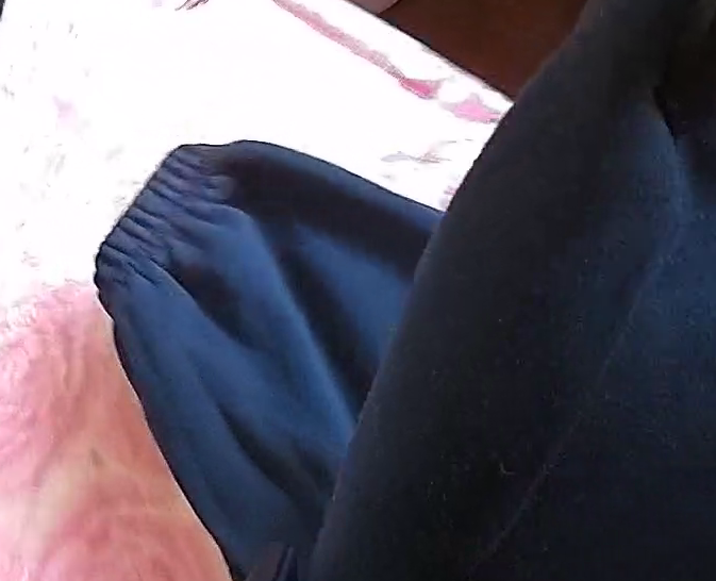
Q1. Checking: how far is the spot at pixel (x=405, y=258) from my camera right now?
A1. Approx. 38.2 cm

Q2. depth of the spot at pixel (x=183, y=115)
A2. Approx. 49.0 cm

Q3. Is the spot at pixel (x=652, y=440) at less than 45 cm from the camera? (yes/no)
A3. Yes

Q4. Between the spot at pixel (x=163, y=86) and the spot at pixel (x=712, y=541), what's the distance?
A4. Approx. 43.7 cm

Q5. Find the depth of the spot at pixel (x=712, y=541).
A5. Approx. 18.1 cm

